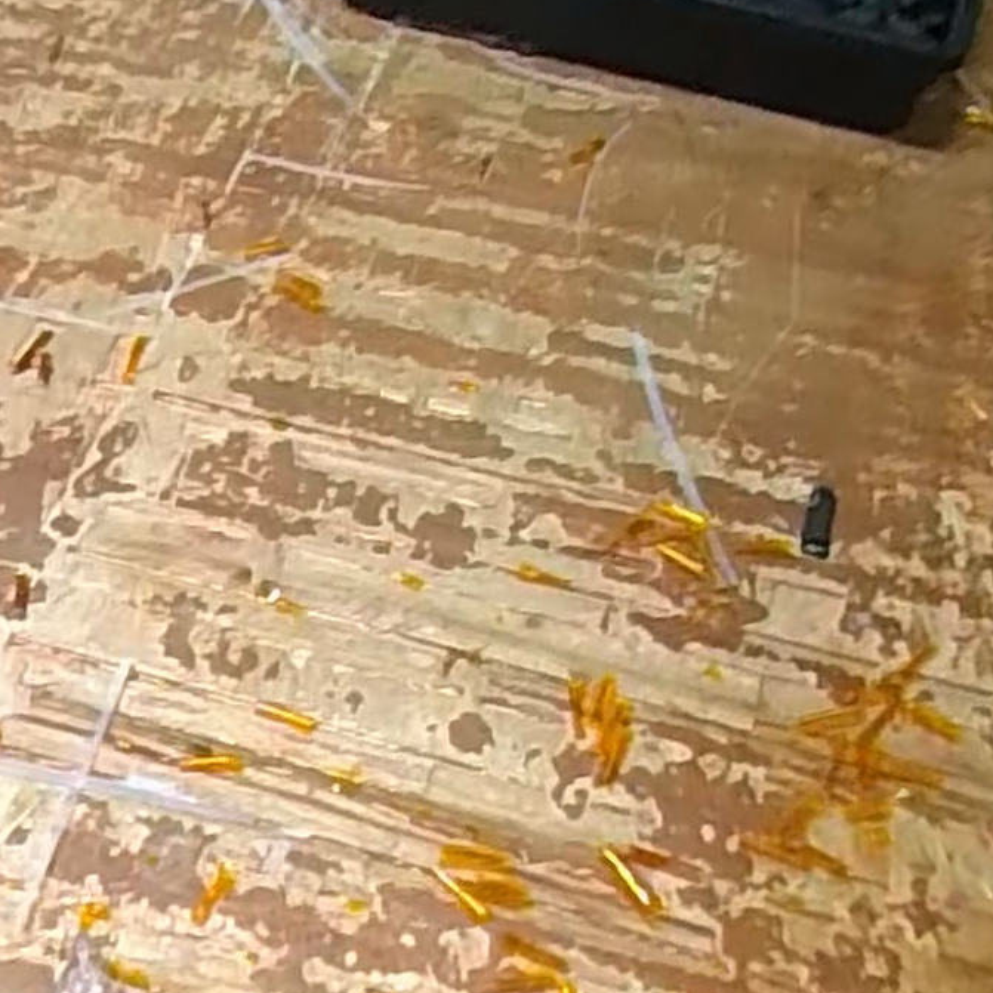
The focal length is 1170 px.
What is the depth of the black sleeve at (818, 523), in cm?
52.9
